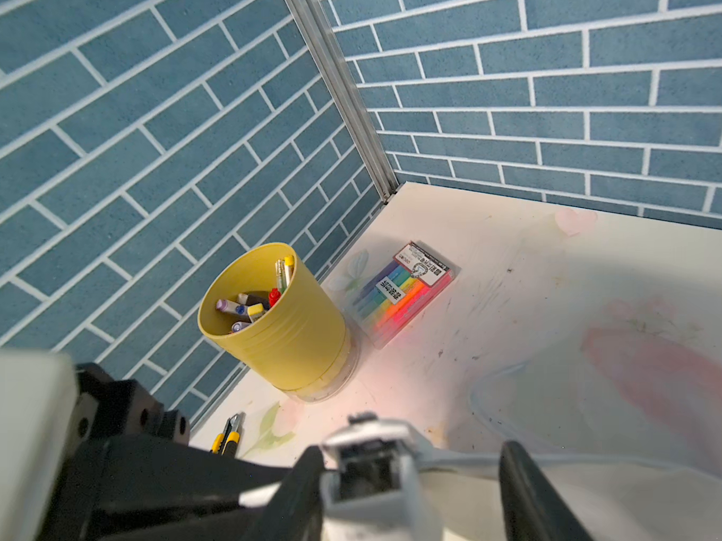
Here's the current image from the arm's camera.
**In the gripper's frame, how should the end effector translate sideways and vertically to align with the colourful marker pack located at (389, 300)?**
The alignment correction needed for the colourful marker pack located at (389, 300) in the gripper's own frame is 0.9 inches to the left and 7.6 inches down.

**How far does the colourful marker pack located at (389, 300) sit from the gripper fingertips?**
The Euclidean distance from the gripper fingertips to the colourful marker pack located at (389, 300) is 16.1 inches.

